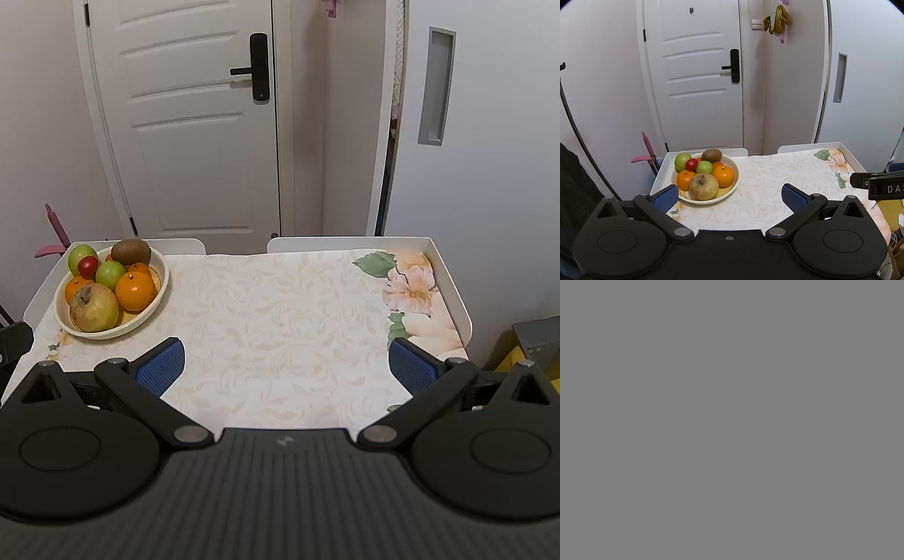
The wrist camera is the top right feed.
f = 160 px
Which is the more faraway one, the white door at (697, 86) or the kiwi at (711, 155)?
the white door
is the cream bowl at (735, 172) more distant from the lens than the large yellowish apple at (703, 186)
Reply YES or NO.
YES
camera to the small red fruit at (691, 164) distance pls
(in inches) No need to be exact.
around 16 in
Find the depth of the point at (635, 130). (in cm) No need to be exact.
around 102 cm
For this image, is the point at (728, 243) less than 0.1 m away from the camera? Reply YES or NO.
YES
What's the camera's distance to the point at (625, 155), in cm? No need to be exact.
around 88 cm
